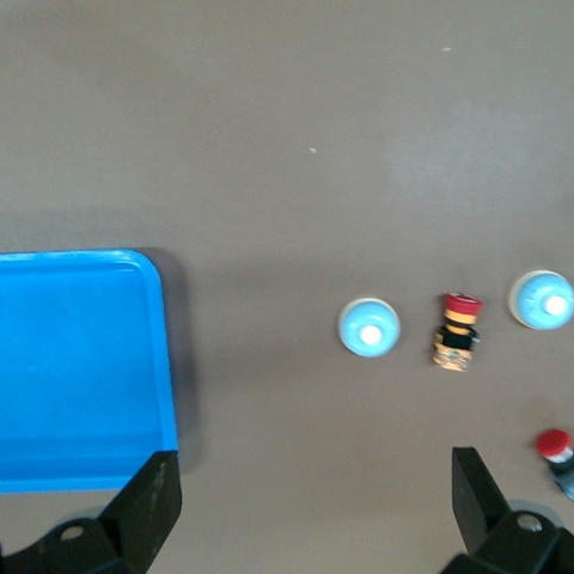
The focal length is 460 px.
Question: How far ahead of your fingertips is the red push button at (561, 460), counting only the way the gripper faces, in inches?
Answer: ~12 inches

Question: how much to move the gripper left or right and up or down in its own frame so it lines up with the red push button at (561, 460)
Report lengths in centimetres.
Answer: 25 centimetres right / 17 centimetres down

